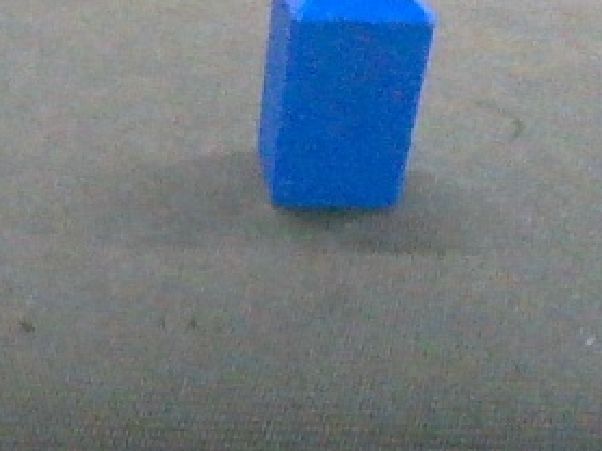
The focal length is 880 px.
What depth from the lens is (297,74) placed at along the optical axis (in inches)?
11.15

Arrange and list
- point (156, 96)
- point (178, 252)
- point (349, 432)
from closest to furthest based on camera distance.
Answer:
point (349, 432)
point (178, 252)
point (156, 96)

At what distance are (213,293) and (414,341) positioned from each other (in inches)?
2.35

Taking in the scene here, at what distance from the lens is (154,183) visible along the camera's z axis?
316mm

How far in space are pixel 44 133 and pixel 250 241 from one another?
11.2 cm

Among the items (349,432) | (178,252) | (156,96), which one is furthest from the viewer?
(156,96)

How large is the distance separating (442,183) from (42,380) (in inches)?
6.92

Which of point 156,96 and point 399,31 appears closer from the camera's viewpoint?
point 399,31

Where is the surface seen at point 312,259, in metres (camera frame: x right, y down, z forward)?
(0.003, 0.011, 0.284)

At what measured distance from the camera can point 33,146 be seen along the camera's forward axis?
13.06 inches

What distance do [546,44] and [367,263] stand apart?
27.1 centimetres

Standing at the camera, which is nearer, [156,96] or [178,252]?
[178,252]

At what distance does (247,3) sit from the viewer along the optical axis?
0.531 m

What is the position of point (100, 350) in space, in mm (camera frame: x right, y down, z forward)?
(-55, 34, 236)

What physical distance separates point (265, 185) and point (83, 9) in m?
0.231

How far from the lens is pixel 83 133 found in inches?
13.71

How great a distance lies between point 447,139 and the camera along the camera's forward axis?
1.230 feet

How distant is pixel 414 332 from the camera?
0.853 feet

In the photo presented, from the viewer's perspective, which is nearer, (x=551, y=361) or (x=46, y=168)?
(x=551, y=361)

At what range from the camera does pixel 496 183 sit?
1.130 feet

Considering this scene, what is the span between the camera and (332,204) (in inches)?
12.22

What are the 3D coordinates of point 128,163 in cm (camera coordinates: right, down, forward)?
(-6.6, -2.3, 32.8)

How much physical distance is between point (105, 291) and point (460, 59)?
0.275 m
